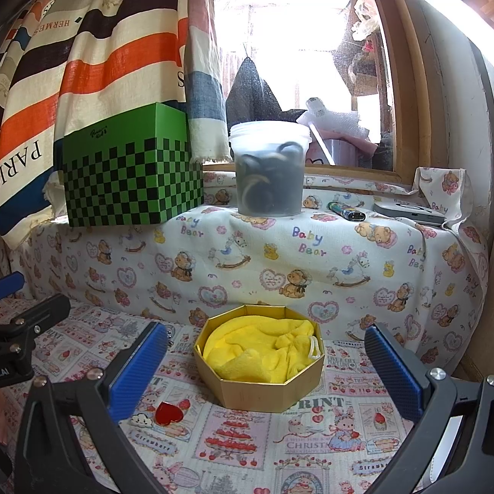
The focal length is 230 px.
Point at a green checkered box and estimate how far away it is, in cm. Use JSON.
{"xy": [128, 170], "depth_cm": 20.4}
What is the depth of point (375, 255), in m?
0.224
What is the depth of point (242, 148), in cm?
22.9
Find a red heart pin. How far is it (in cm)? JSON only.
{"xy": [166, 414], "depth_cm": 15.2}
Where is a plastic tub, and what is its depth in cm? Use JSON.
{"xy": [269, 149], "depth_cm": 22.0}
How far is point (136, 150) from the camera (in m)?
0.196
